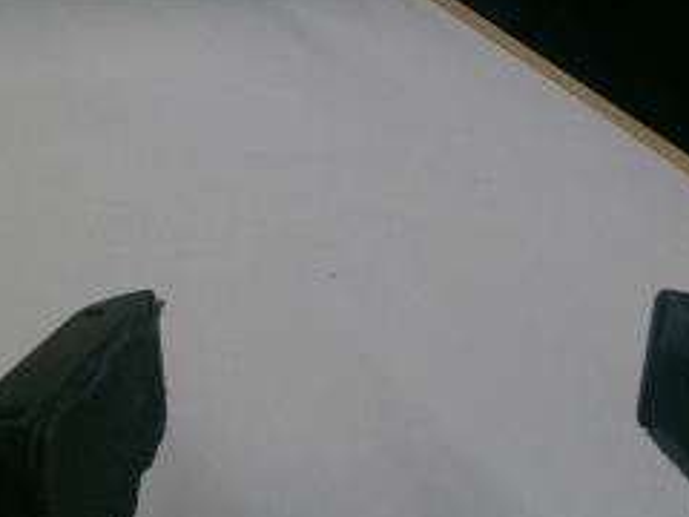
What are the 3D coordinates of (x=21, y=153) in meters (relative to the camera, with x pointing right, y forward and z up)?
(-0.111, 0.215, 0.036)

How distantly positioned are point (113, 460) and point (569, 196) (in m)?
0.291

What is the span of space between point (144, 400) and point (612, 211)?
297 mm

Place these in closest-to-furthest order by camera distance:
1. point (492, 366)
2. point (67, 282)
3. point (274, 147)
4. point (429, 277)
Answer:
point (67, 282) → point (492, 366) → point (429, 277) → point (274, 147)

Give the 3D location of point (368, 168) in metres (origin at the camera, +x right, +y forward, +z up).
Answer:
(0.011, 0.280, 0.040)

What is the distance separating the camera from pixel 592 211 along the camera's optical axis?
0.320m

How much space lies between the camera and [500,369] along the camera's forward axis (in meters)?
0.213

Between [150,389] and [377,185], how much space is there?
0.643 ft

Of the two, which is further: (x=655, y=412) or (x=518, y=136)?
(x=518, y=136)

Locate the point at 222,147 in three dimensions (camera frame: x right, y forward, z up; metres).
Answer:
(-0.050, 0.256, 0.045)

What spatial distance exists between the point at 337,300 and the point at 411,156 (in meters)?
0.115

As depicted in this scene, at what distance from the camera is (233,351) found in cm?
18.2

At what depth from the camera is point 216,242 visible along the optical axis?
214mm

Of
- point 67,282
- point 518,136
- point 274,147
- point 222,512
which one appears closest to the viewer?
point 222,512

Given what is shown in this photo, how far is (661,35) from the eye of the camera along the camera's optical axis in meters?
1.498

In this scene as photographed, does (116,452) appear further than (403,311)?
No

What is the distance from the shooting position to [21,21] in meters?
0.277

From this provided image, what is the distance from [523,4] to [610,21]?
0.211 metres

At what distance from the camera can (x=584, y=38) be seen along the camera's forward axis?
1.532 metres

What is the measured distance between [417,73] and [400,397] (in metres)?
0.243

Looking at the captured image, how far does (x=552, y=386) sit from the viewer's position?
0.215 m

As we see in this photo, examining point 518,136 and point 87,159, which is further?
point 518,136

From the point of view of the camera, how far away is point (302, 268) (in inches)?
8.61
